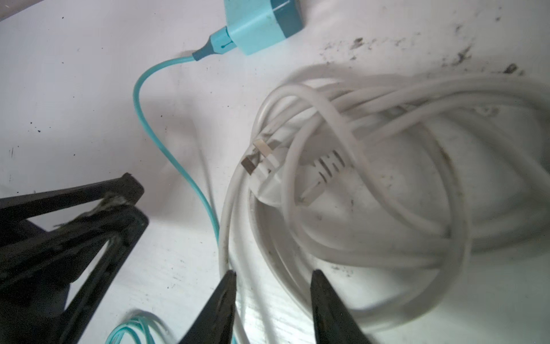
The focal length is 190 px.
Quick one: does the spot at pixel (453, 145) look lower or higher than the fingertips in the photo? higher
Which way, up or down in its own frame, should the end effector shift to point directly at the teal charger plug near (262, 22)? up
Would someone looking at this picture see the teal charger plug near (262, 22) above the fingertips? yes
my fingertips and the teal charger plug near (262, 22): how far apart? approx 13.6 cm
